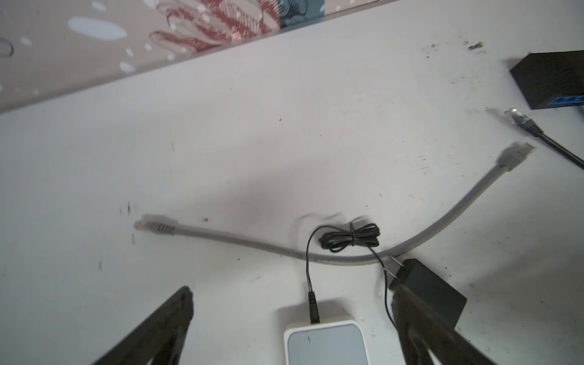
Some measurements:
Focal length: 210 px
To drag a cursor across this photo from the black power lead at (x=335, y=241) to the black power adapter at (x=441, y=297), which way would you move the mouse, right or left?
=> right
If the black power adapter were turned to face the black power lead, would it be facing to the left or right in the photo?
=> left
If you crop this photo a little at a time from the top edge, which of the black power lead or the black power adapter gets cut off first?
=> the black power lead
